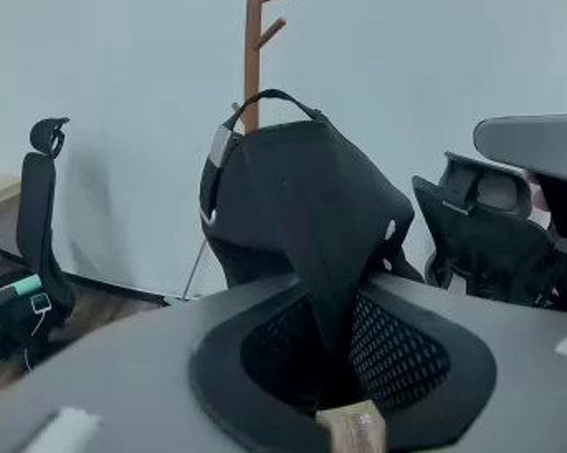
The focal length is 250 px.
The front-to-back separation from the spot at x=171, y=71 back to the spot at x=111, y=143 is 172 mm.
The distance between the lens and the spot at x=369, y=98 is 955 mm.
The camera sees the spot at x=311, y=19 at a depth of 816 mm.
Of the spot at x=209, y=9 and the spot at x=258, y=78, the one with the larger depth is the spot at x=209, y=9.
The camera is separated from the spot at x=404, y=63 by 863 mm.
